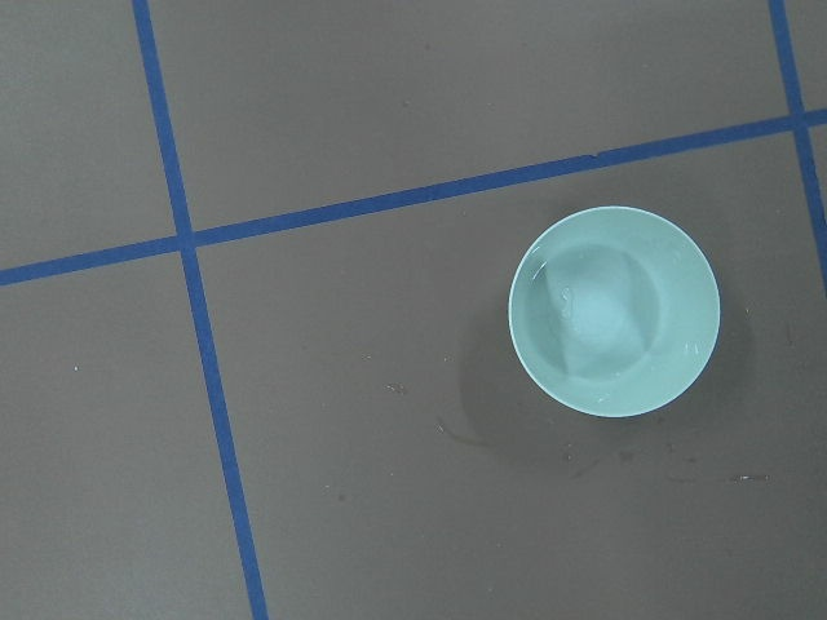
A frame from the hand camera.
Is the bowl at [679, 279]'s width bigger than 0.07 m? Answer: yes
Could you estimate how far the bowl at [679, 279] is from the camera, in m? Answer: 0.367 m
